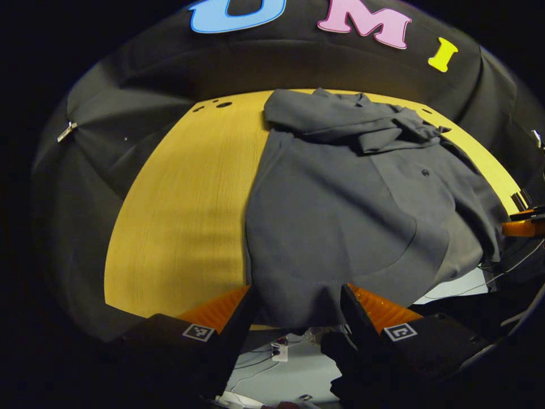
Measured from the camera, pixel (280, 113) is 33.1 cm away.
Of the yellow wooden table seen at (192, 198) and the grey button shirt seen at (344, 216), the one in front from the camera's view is the grey button shirt.
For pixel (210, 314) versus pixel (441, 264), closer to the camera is pixel (210, 314).
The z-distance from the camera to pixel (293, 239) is 18.9 cm.
